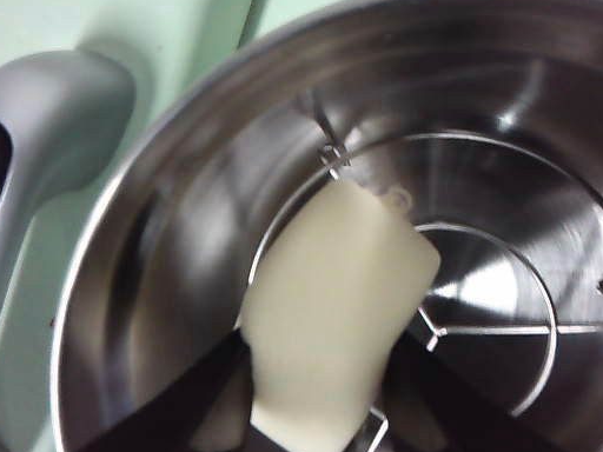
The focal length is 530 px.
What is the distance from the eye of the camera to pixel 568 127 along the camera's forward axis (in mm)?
130

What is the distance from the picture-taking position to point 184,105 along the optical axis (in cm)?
9.1

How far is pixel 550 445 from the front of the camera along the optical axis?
0.074 metres

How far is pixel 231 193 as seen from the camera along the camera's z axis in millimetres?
135

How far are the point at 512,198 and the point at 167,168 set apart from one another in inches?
3.84

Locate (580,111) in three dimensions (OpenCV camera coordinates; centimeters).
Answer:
(6.5, -2.7, 12.2)

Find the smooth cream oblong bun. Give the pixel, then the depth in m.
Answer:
(332, 320), 0.103 m

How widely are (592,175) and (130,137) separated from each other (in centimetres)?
12.6

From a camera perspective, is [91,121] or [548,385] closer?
[91,121]

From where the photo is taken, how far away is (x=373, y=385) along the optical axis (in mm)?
107

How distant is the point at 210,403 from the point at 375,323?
3.5cm

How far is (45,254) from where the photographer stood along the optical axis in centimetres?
15.8

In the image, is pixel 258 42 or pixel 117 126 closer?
pixel 258 42

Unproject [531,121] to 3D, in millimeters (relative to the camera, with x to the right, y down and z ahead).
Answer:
(58, -26, 132)

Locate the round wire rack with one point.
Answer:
[518, 285]

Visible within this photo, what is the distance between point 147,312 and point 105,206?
0.136 ft

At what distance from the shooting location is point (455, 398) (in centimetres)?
8.6

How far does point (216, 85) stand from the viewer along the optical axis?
3.62 inches

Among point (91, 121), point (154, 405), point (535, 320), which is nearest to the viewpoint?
point (154, 405)
